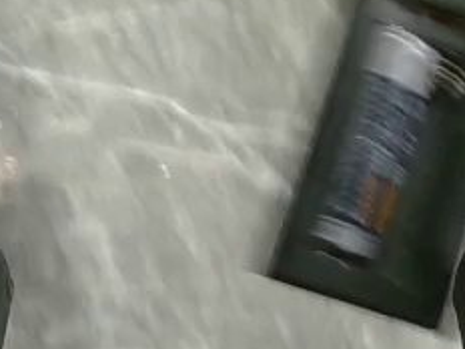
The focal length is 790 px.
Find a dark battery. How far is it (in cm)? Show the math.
Pixel: (391, 109)
Edge pixels: (344, 256), (411, 35)
Apparent size = sqrt((411 - 344)^2 + (256 - 35)^2) = 231 px
Physical size ≈ 4.5 cm
Depth = focal length * physical size / apparent size = 790 * 4.5 / 231 = 15.4 cm
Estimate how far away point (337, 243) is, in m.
0.15
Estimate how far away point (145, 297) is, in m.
0.35
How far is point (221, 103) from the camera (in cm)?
42.0
